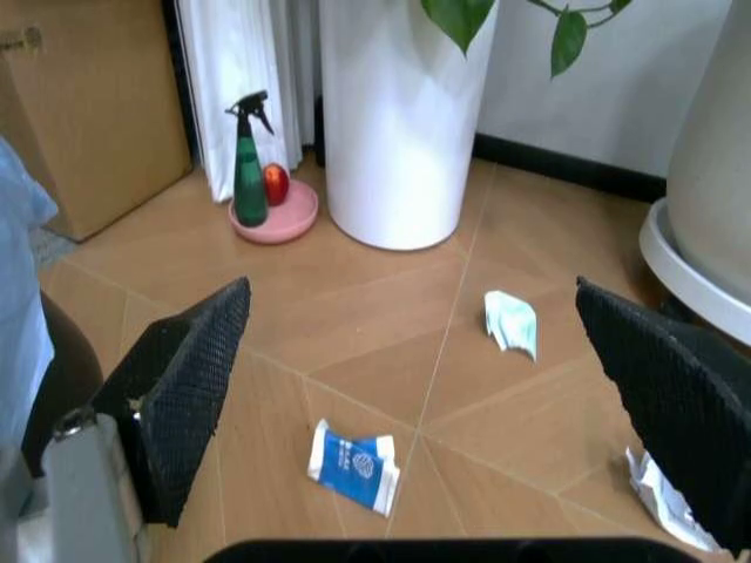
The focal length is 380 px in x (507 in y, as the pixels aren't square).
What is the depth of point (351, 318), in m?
0.723
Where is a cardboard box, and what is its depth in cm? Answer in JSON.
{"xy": [92, 122], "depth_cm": 78.9}
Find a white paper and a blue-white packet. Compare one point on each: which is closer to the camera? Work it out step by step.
White paper: at (509, 316), depth ≈ 69.5 cm
Blue-white packet: at (358, 468), depth ≈ 48.5 cm
Compare the depths: 48.5 < 69.5
Answer: blue-white packet
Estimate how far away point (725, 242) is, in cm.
63.0
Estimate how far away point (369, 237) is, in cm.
85.9
